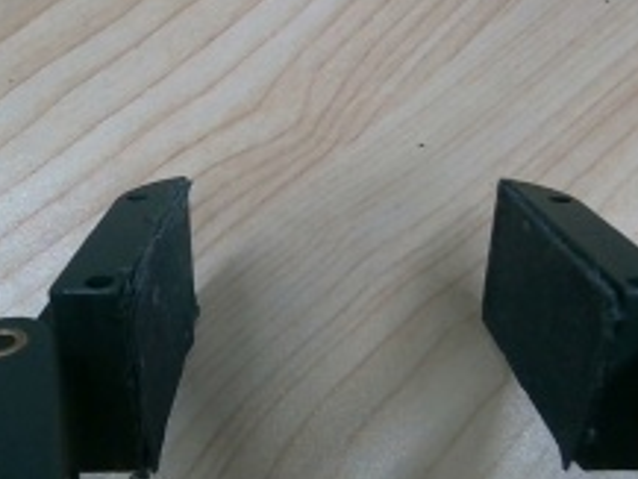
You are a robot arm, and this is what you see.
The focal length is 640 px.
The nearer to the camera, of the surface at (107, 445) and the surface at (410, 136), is the surface at (107, 445).
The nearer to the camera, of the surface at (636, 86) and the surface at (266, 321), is the surface at (266, 321).
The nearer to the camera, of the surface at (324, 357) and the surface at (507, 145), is the surface at (324, 357).
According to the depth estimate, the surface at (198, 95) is 129 millimeters from the camera.
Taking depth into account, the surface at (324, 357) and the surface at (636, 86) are 88 millimeters apart.
